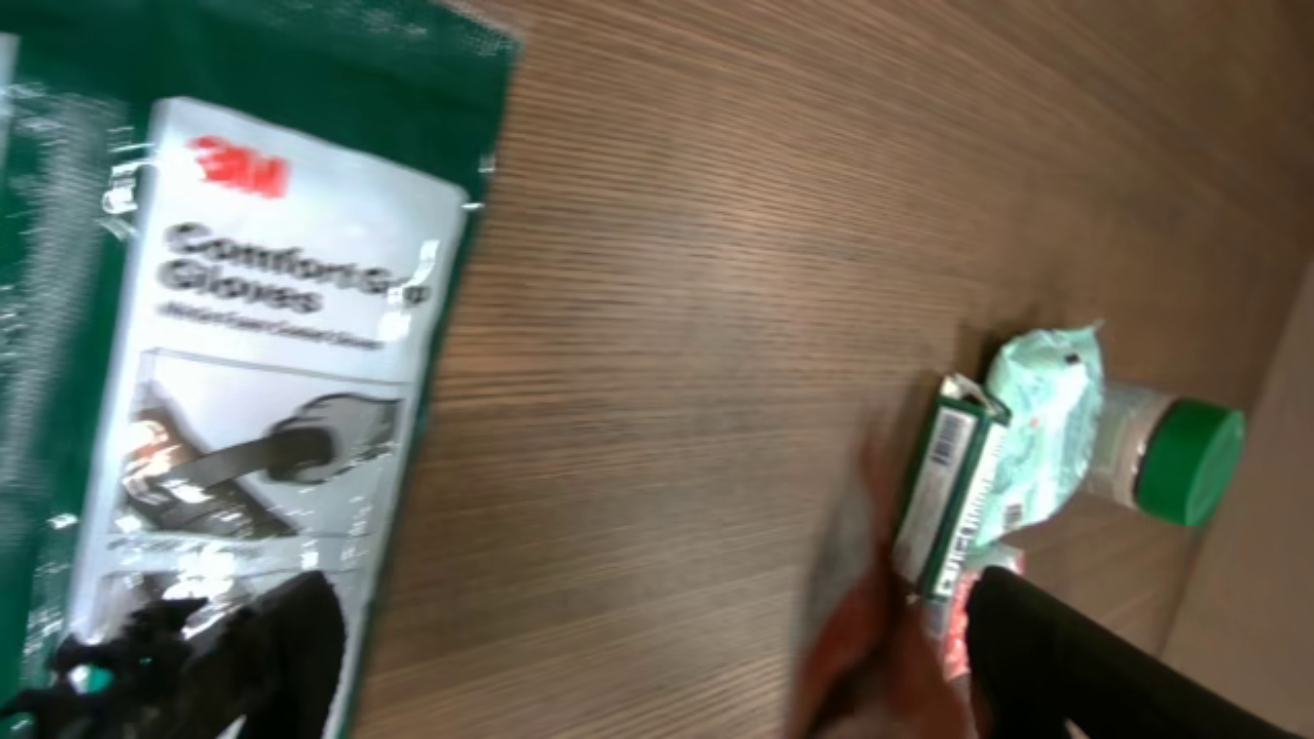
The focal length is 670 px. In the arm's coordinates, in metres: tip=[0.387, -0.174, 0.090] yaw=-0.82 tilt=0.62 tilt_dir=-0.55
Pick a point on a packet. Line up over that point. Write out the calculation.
Packet: at (249, 150)
Spot straight below the gripper: (435, 403)
Error right in the picture ≈ -0.035 m
Error up in the picture ≈ 0.062 m
Picture right, in the arm's axes = (cos(yaw), sin(yaw)) = (cos(-0.82), sin(-0.82)) = (0.682, -0.731)
Picture up, in the arm's axes = (-sin(yaw), cos(yaw)) = (0.731, 0.682)
Move = error right · picture right + error up · picture up = -0.035 · (0.682, -0.731) + 0.062 · (0.731, 0.682) = (0.021, 0.068) m
Goal = tip + move = (0.387, -0.174) + (0.021, 0.068) = (0.408, -0.106) m
Distance to move = √(0.021² + 0.068²) = 0.071 m
Lined up before the move (within 0.02 m)? 0.071 ≥ 0.02, so no
